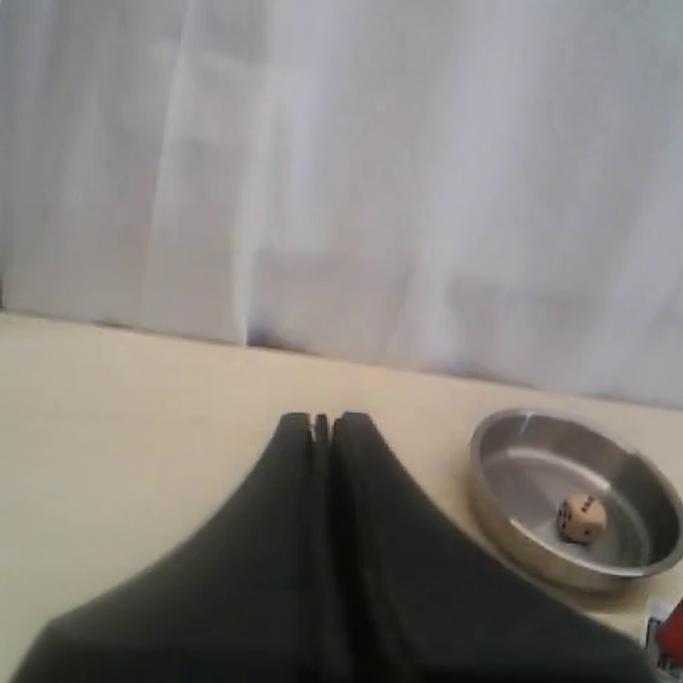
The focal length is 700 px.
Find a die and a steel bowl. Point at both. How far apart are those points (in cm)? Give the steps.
Die: at (581, 520), depth ≈ 56.3 cm
Steel bowl: at (524, 443), depth ≈ 65.4 cm
Gap in the image plane ≈ 4.8 cm
Depth gap = 65.4 - 56.3 = 9.1 cm
Straight-line distance = √(gap in the image plane² + depth gap²) = √(4.8² + 9.1²) = 10.3 cm
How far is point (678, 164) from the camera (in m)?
0.638
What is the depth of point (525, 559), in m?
0.529
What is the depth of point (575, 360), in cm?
75.1
